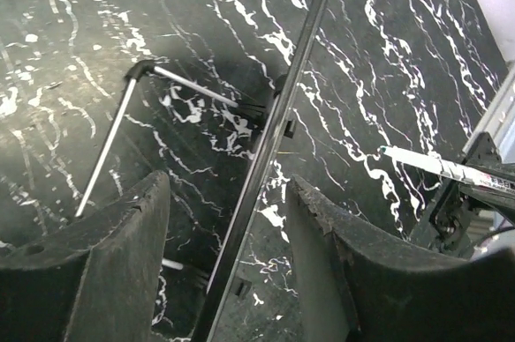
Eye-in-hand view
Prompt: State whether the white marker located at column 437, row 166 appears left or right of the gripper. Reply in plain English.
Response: To line up with the white marker located at column 437, row 166, the gripper must shift right.

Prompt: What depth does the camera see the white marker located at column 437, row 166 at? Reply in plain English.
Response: Measured from the camera, the white marker located at column 437, row 166 is 9 in away.

